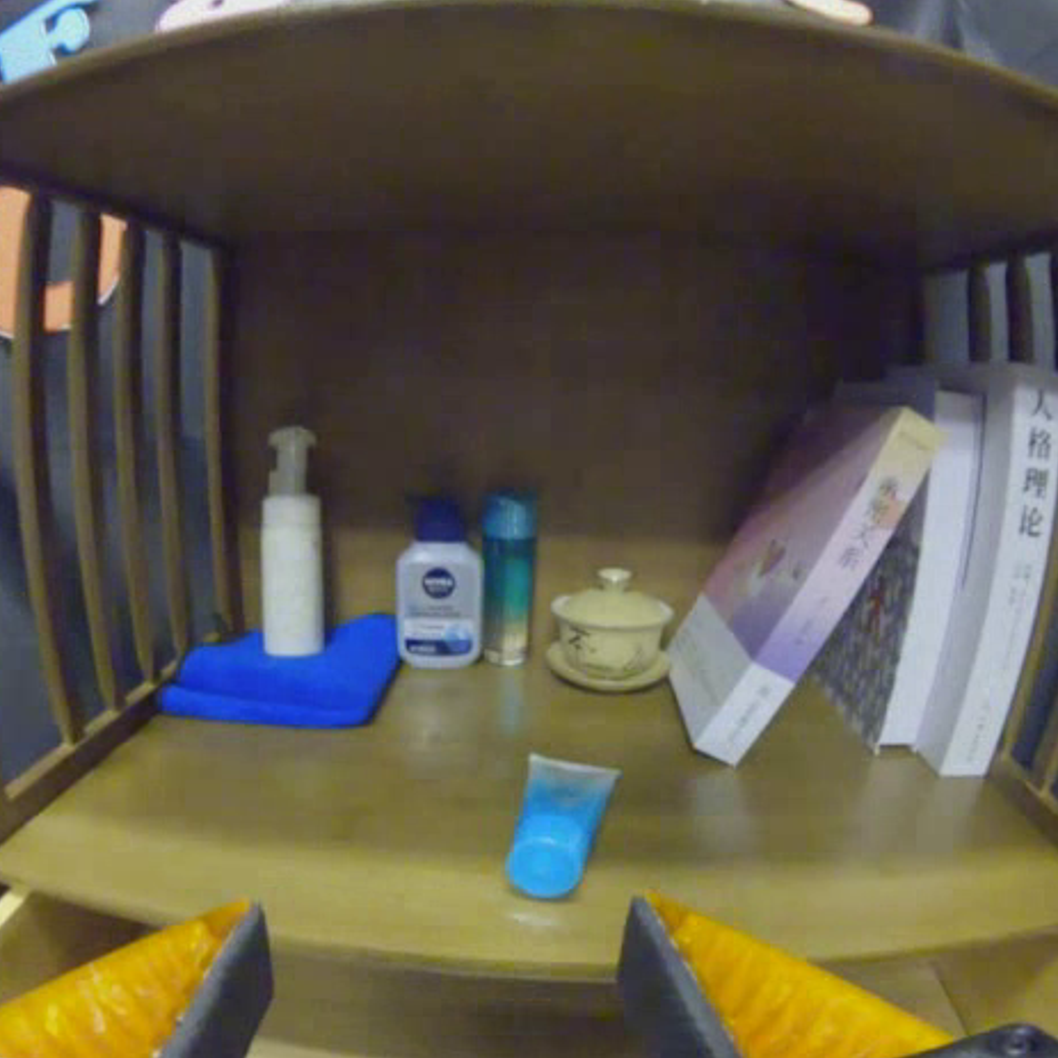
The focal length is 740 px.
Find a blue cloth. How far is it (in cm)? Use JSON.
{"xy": [314, 691], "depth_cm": 44.6}
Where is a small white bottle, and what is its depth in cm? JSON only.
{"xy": [435, 588], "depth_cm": 51.4}
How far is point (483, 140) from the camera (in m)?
0.289
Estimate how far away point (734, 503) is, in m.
0.516
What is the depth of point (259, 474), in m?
0.545
